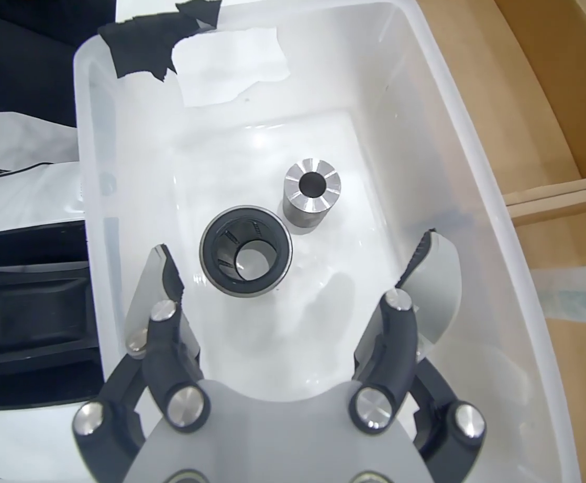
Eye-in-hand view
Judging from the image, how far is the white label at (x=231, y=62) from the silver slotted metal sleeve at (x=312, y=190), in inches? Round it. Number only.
4

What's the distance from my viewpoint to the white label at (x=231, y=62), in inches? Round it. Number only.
6

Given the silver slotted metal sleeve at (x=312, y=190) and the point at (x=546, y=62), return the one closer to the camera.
silver slotted metal sleeve at (x=312, y=190)

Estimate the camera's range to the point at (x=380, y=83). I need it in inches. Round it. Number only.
7

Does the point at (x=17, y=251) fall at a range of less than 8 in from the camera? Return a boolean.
False

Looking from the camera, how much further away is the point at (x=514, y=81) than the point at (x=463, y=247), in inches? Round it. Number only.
4

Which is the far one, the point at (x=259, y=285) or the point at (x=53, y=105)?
point at (x=53, y=105)

